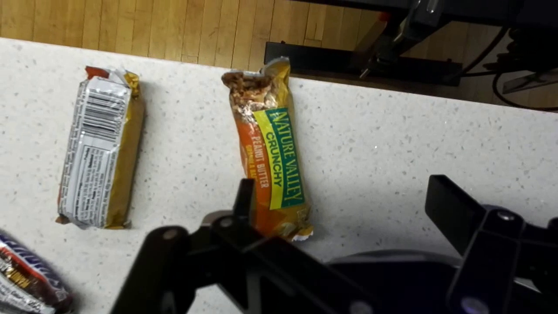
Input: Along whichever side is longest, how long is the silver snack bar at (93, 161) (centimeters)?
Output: 11.1 cm
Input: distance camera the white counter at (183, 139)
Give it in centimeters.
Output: 23.8 cm
